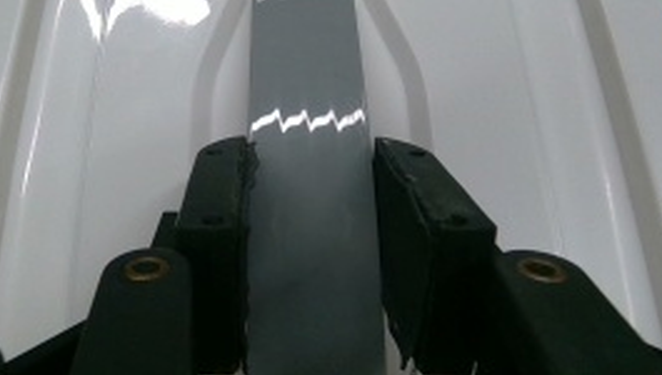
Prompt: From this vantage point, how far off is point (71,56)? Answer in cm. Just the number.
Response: 11.5

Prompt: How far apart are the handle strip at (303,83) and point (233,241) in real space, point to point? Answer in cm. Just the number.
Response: 4.0

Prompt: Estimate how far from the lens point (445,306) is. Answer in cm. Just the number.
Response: 8.0

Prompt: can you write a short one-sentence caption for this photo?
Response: two black fingers sit on either side of a long grey strip in front of a white surface.

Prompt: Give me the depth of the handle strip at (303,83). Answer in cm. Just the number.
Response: 10.2

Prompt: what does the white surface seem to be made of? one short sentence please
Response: it looks like shiny plastic or painted metal.

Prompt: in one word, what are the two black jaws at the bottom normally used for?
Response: gripping

